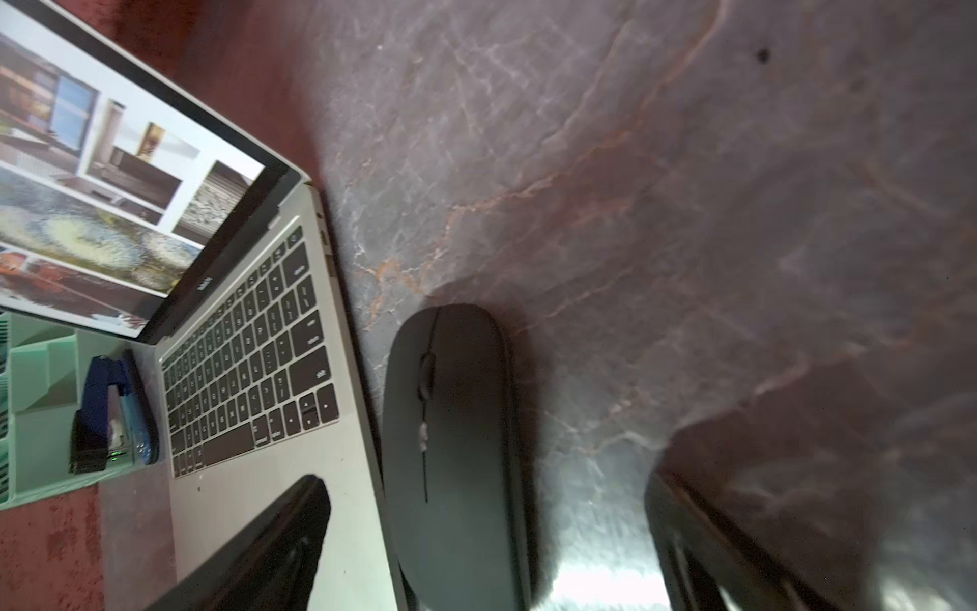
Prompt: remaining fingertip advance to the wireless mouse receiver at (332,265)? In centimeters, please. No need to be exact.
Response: I'd say 10 cm.

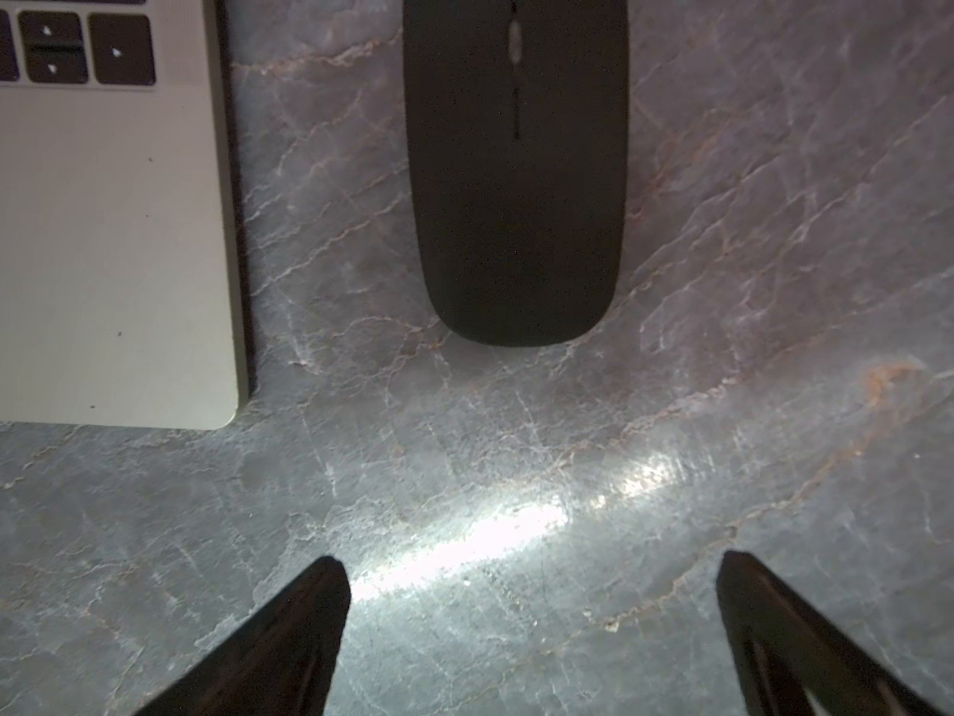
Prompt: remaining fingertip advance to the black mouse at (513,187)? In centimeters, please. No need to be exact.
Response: I'd say 5 cm.

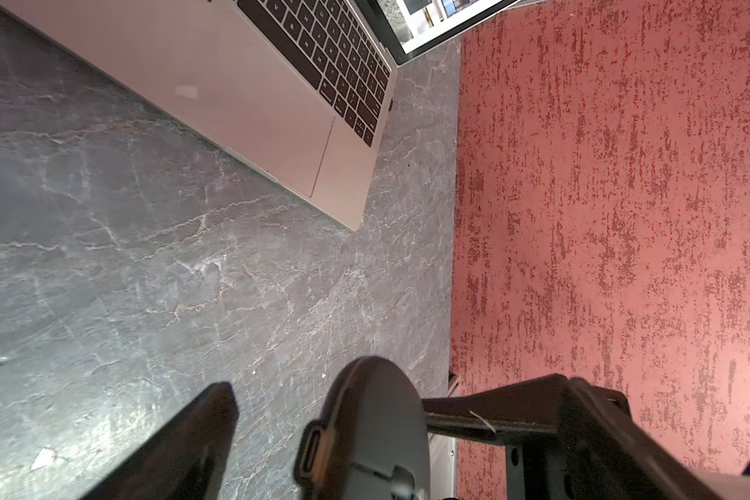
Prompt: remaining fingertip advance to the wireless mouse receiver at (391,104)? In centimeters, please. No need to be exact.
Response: I'd say 39 cm.

